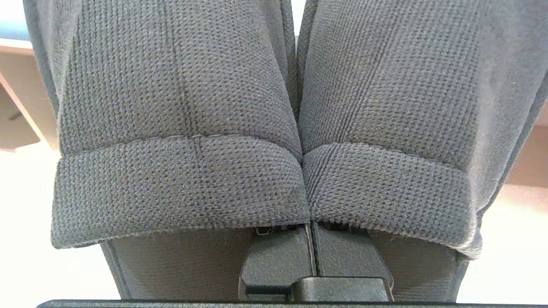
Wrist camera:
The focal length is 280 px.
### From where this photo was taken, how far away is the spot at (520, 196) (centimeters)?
About 96.5cm.

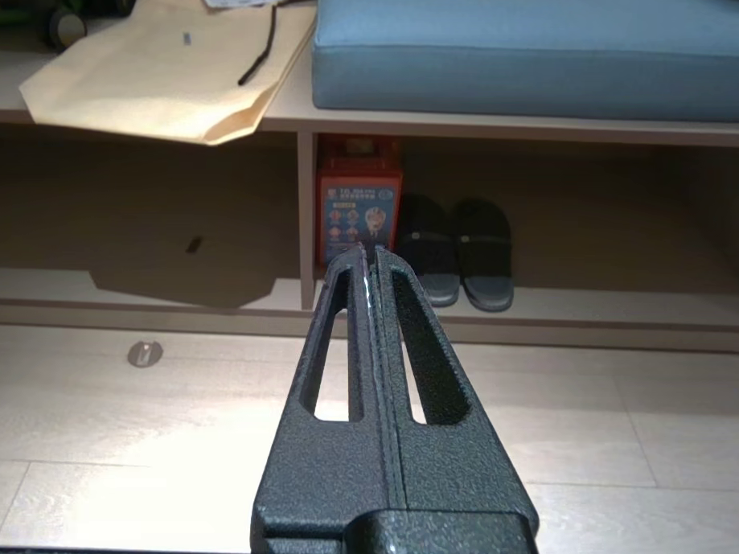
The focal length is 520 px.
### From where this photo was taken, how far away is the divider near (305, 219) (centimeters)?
About 74.1cm.

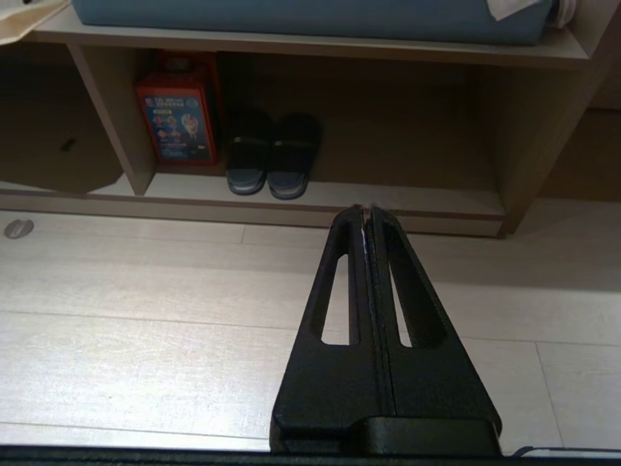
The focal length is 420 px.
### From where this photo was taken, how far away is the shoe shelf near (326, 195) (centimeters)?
About 92.3cm.

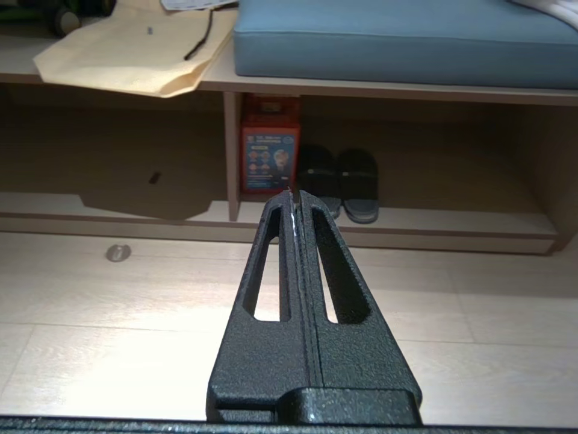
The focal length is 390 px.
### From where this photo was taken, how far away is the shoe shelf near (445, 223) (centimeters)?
About 98.8cm.

